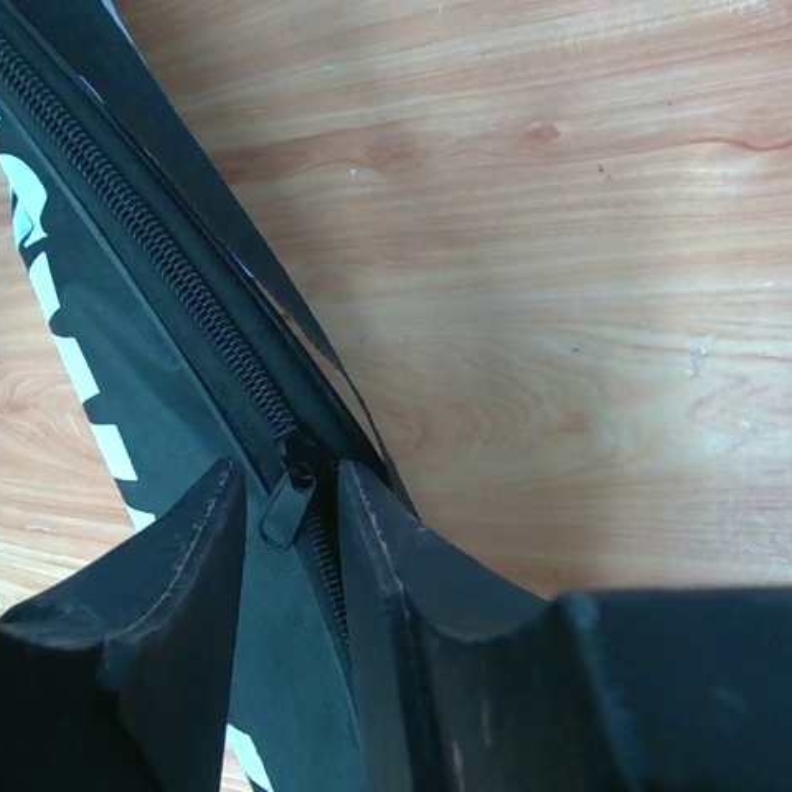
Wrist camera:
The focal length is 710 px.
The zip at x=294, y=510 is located 0.9 cm from the end effector's fingertips.
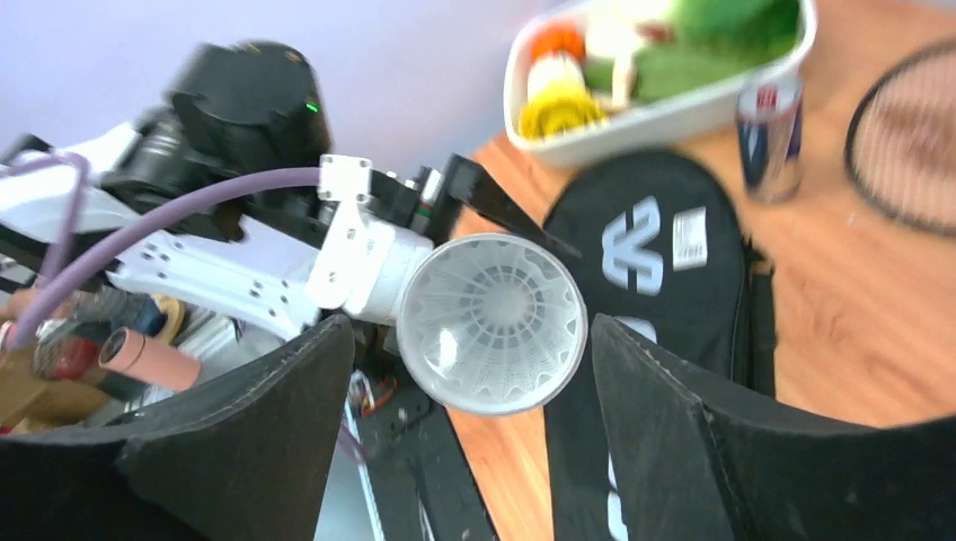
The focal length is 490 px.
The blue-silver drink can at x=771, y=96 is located 40.5 cm from the end effector's fingertips.
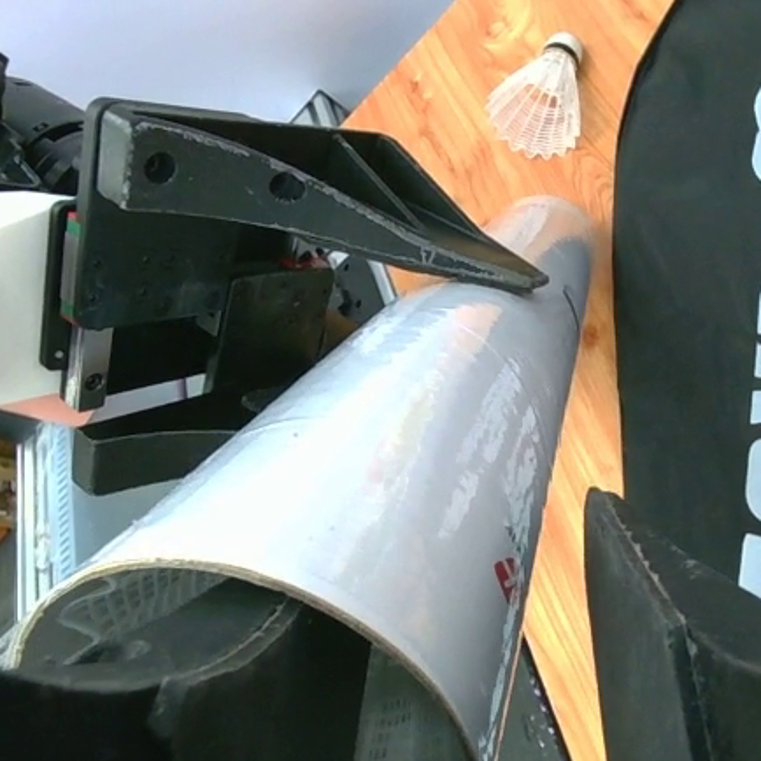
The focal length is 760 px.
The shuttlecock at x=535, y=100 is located 40.4 cm from the end effector's fingertips.
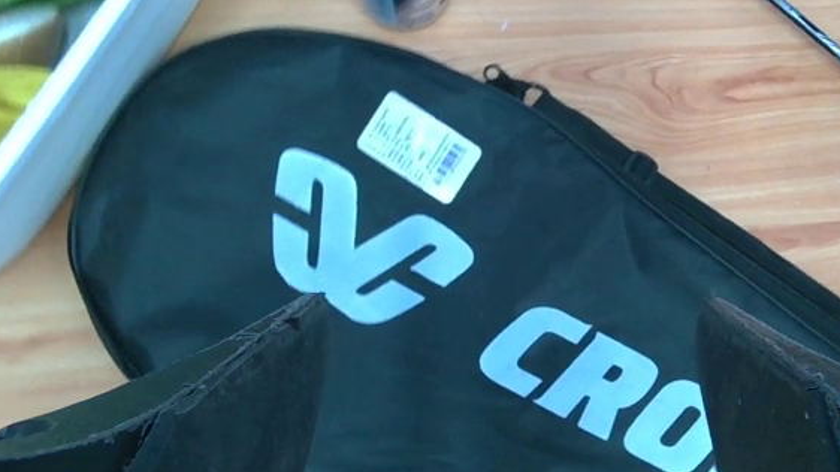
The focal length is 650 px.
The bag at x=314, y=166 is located 22.3 cm from the end effector's fingertips.
